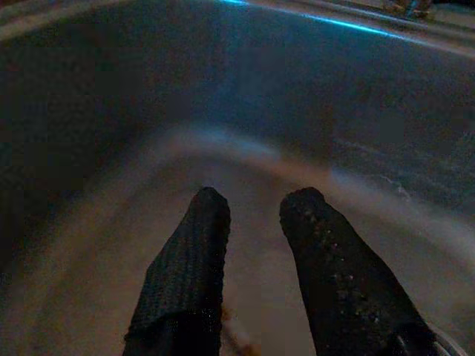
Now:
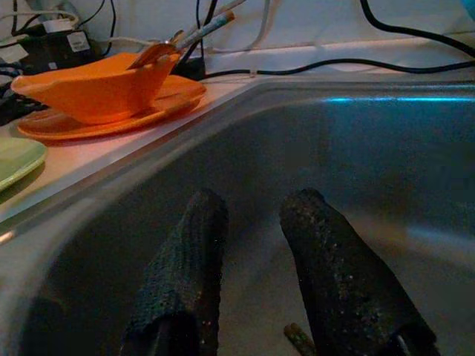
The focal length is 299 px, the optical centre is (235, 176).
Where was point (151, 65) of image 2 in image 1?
out of view
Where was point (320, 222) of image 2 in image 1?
on the gripper
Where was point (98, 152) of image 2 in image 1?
out of view
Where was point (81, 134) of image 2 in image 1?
out of view
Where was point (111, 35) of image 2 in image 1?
out of view
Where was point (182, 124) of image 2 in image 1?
out of view
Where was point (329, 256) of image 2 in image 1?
on the gripper
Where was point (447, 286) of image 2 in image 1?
hidden
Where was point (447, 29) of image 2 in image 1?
out of view
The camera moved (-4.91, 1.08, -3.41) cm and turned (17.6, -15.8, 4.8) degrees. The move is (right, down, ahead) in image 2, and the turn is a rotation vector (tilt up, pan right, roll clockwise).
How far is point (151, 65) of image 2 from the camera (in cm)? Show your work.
In image 1: out of view, so can't triangulate
Depth by eye: about 29.2 cm
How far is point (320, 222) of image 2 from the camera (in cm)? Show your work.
In image 1: it moves with the camera, so can't triangulate
Depth by eye: about 7.6 cm
